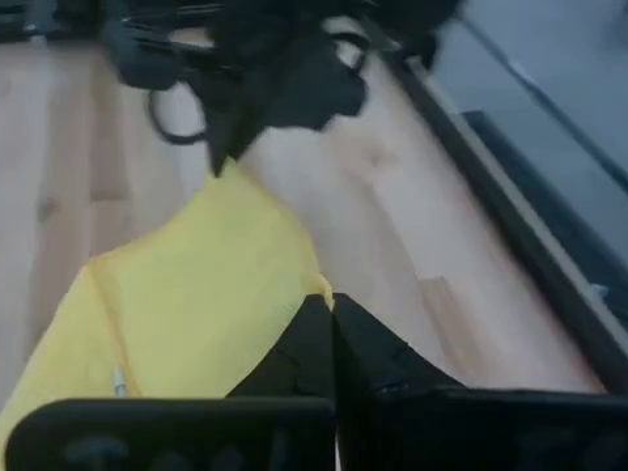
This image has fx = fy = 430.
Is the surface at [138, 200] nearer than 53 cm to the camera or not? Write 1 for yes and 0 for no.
1
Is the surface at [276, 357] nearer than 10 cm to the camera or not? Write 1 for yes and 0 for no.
1
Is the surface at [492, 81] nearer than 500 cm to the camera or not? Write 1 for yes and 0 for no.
1
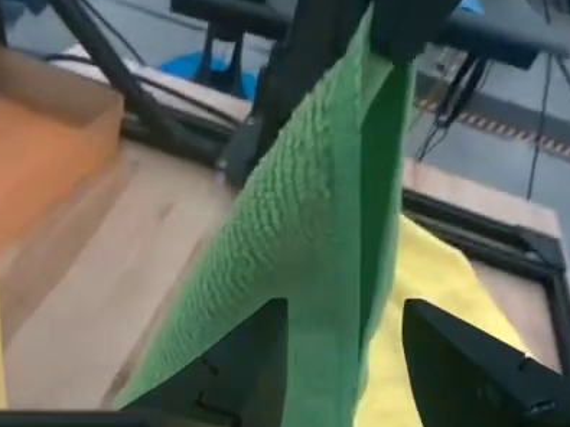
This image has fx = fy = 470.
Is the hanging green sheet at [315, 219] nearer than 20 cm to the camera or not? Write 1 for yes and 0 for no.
1
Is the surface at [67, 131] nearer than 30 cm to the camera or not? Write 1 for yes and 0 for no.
0
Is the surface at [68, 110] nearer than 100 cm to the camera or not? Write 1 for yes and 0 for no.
1
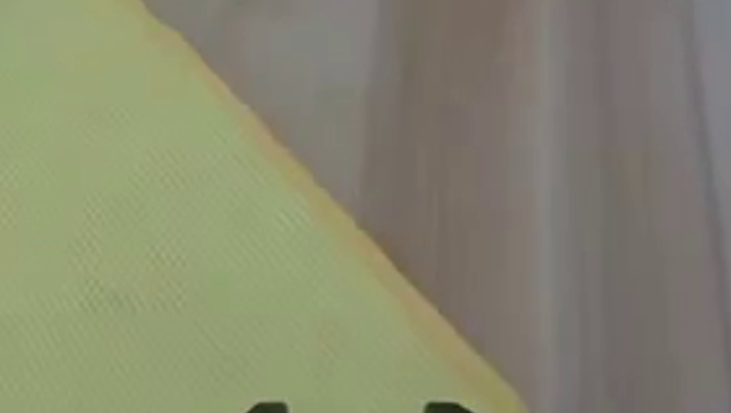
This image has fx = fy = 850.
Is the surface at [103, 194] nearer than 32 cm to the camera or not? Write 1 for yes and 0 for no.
1
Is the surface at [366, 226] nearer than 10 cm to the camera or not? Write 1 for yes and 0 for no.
0
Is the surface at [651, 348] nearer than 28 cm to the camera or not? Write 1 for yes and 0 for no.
1
